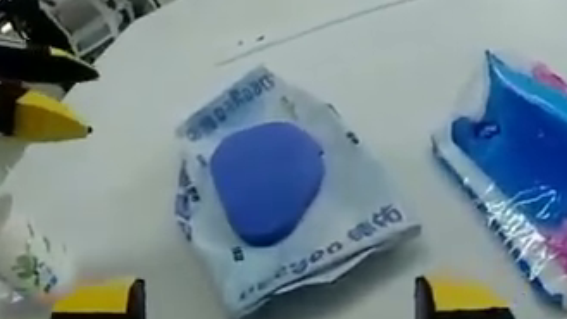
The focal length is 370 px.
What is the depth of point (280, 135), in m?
0.261
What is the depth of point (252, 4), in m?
0.612
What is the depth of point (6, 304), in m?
0.257
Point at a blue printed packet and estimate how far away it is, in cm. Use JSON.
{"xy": [354, 219], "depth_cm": 18.6}
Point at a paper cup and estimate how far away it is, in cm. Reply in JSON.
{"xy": [6, 247], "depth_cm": 20.0}
